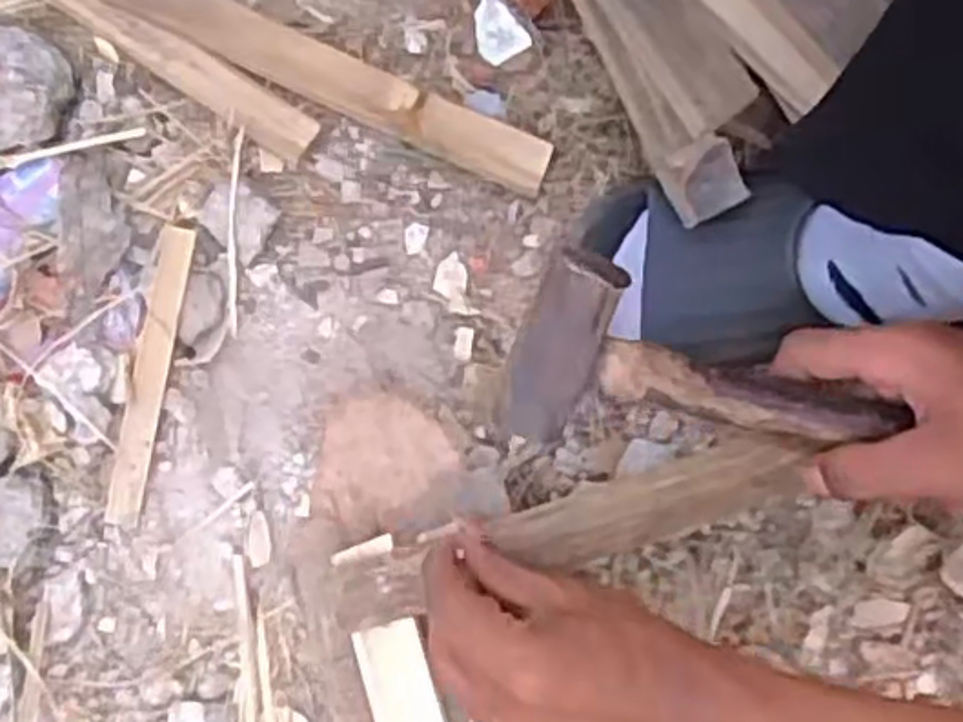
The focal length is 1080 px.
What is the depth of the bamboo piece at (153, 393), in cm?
59.4
